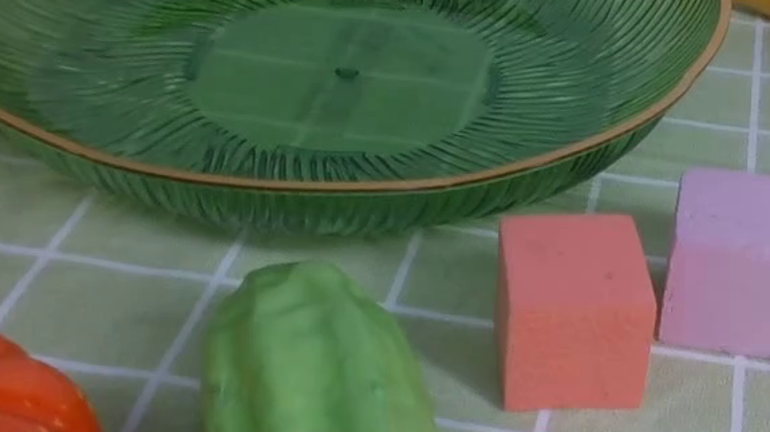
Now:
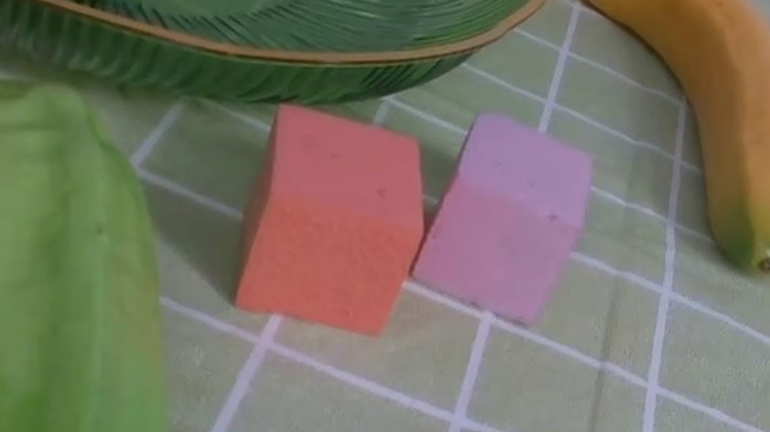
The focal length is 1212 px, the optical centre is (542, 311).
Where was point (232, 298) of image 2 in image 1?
[501, 405]
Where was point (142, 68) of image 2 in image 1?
[376, 217]
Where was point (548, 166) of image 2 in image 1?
[762, 205]
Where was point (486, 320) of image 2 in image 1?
[740, 365]
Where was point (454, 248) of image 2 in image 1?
[692, 305]
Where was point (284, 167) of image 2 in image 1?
[517, 278]
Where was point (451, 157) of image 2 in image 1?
[668, 216]
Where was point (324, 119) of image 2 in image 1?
[544, 220]
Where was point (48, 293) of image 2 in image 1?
out of view
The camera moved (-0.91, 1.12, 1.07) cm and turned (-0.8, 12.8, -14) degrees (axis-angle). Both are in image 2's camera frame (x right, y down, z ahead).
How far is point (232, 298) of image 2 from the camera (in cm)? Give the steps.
Same point in image 1: (501, 405)
Lens distortion: small
Corrected for the turn = (501, 405) rotated by (0.8, -12.8, 14) degrees = (206, 344)
Disparity in y = 344 - 298 = 46 px
Pixels from centre = 344 - 311 = 33 px
Depth = (focal length · move down - pixels from centre · move ahead) / disparity = (1212 · 1.12 - 33 · 1.07) / 46 = (1357.44 - 35.31) / 46 = 1322.13 / 46 = 28.7 cm
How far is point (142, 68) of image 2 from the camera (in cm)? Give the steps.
Same point in image 1: (376, 217)
Lens distortion: small
Corrected for the turn = (376, 217) rotated by (0.8, -12.8, 14) degrees = (121, 121)
Disparity in y = 121 - 68 = 53 px
Pixels from centre = 121 - 311 = -190 px
Depth = (focal length · move down - pixels from centre · move ahead) / disparity = (1212 · 1.12 - (-190) · 1.07) / 53 = (1357.44 - (-203.3)) / 53 = 1560.74 / 53 = 29.4 cm
